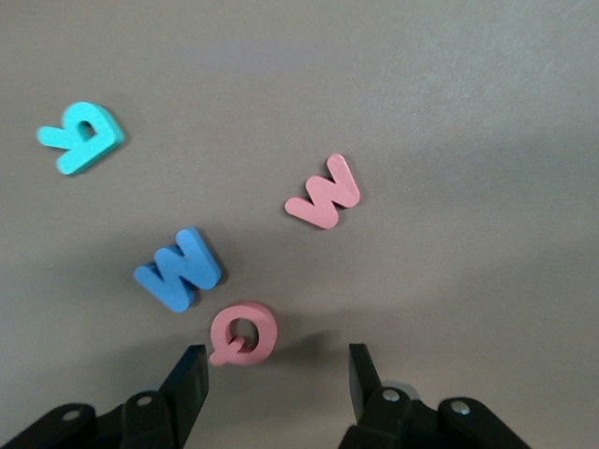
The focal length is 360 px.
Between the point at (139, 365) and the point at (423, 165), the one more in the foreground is the point at (423, 165).
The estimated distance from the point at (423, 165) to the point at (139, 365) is eighteen centimetres.
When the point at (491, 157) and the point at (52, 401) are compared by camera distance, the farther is the point at (52, 401).
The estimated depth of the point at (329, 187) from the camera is seventeen centimetres.
